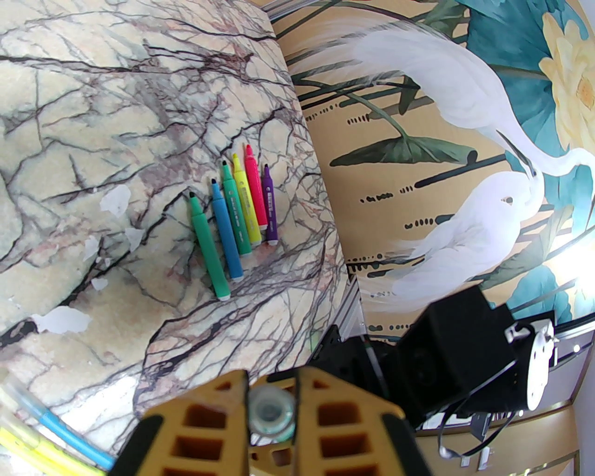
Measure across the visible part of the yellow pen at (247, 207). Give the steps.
Actual span ≈ 12.3 cm
Edges: (234, 153), (257, 245)
Apparent span = √((257 - 234)² + (245 - 153)²) = 95 px
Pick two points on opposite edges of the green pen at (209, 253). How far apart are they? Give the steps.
Actual span ≈ 12.2 cm
Edges: (190, 193), (225, 300)
Apparent span = √((225 - 190)² + (300 - 193)²) = 113 px
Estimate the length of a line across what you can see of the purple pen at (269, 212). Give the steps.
Actual span ≈ 12.2 cm
Edges: (266, 164), (272, 245)
Apparent span = √((272 - 266)² + (245 - 164)²) = 81 px
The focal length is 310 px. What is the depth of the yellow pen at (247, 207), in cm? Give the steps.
Depth = focal length × actual span / apparent span = 310 × 12.3 / 95 = 40.1 cm
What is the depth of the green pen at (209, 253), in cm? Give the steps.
Depth = focal length × actual span / apparent span = 310 × 12.2 / 113 = 33.5 cm
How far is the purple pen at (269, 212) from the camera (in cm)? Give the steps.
Depth = focal length × actual span / apparent span = 310 × 12.2 / 81 = 46.7 cm
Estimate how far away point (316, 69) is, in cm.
67.0
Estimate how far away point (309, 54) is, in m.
0.663
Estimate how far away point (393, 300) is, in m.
0.765
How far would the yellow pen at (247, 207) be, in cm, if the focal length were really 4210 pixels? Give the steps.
Depth = focal length × actual span / apparent span = 4210 × 12.3 / 95 = 545.1 cm
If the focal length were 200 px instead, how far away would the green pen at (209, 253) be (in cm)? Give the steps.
Depth = focal length × actual span / apparent span = 200 × 12.2 / 113 = 21.6 cm
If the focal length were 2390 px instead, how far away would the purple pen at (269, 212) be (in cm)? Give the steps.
Depth = focal length × actual span / apparent span = 2390 × 12.2 / 81 = 360.0 cm
